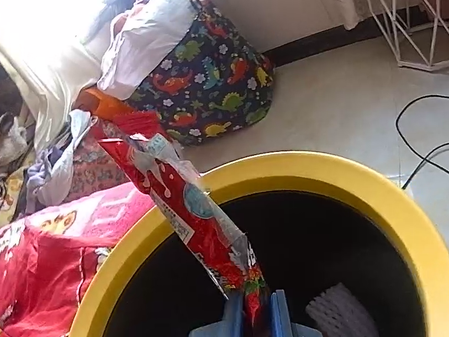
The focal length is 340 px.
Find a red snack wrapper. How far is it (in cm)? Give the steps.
Location: (186, 207)
Opposite edges: (173, 229), (210, 198)
Size in the image = sqrt((210 - 173)^2 + (229 - 198)^2) = 48 px
Physical size: about 1.8 cm
Depth = focal length * physical size / size in the image = 340 * 1.8 / 48 = 12.8 cm
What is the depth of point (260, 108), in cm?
126.3
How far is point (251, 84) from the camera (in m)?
1.21
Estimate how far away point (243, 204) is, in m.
0.26
